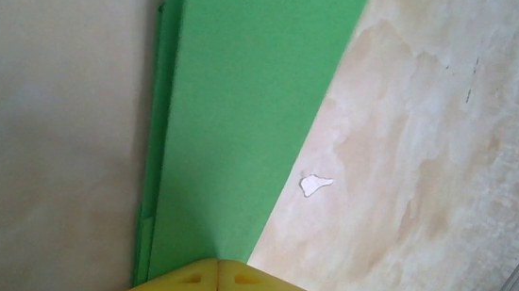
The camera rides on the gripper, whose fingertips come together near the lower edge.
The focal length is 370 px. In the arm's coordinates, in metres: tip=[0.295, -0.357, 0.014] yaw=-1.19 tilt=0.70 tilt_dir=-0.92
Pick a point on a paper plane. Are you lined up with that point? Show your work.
Paper plane: at (248, 104)
Spot straight below the gripper: (213, 276)
Offset right in the picture: about 0.006 m
Offset up in the picture: about 0.044 m
Picture right, in the arm's axes = (cos(yaw), sin(yaw)) = (cos(-1.19), sin(-1.19)) = (0.372, -0.928)
Picture up, in the arm's axes = (-sin(yaw), cos(yaw)) = (0.928, 0.372)
Move = offset right * picture right + offset up * picture up = 0.006 * (0.372, -0.928) + 0.044 * (0.928, 0.372) = (0.043, 0.011) m
Goal = tip + move = (0.295, -0.357) + (0.043, 0.011) = (0.338, -0.346) m
Distance to move = sqrt(0.043^2 + 0.011^2) = 0.044 m
Lined up (within 0.02 m)? 0.044 >= 0.02, so no
